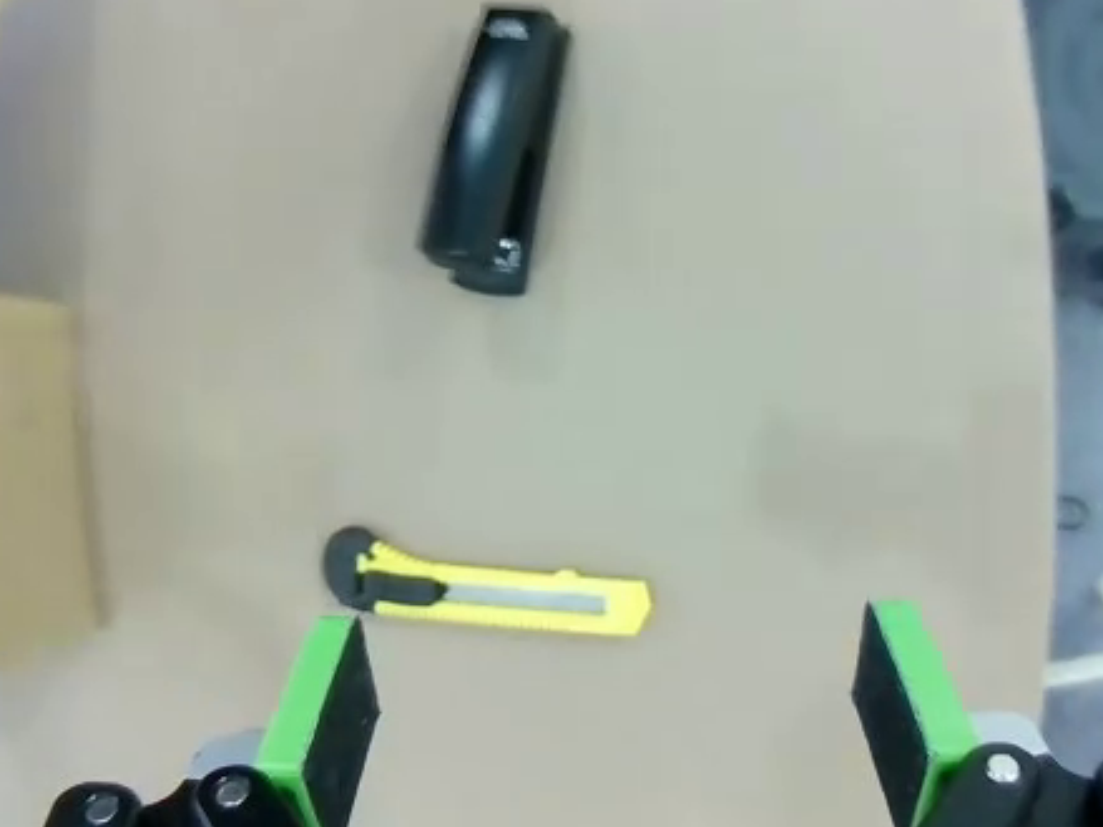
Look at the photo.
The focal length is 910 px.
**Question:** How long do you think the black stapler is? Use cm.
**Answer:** ~11.8 centimetres

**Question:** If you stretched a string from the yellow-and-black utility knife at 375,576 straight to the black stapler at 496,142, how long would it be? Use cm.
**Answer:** ~19.2 centimetres

